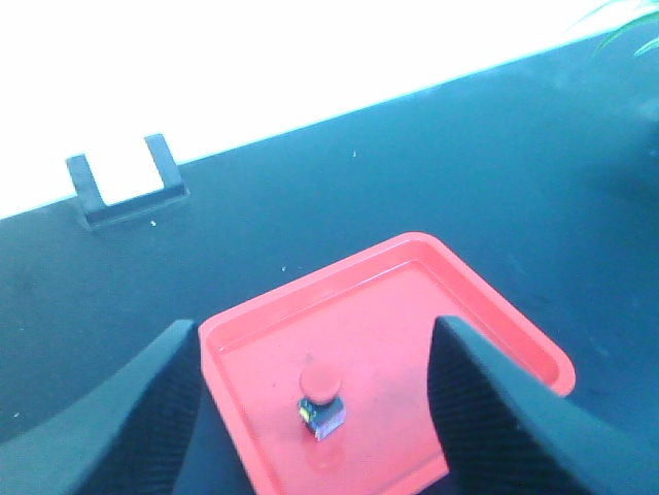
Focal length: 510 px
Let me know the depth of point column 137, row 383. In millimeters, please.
I'd estimate 86mm.

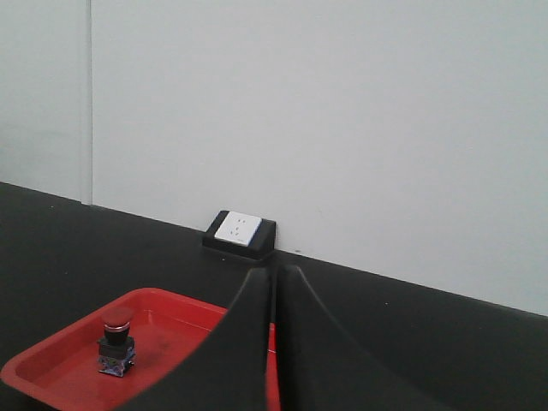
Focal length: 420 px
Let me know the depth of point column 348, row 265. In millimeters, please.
I'd estimate 942mm.

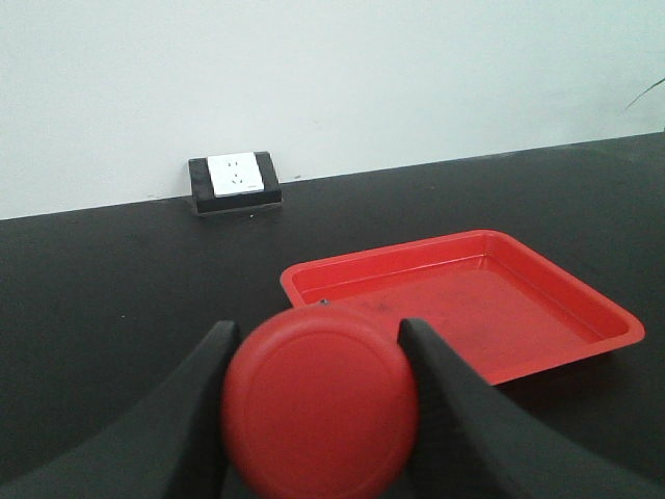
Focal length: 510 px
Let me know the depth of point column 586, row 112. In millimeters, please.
I'd estimate 1181mm.

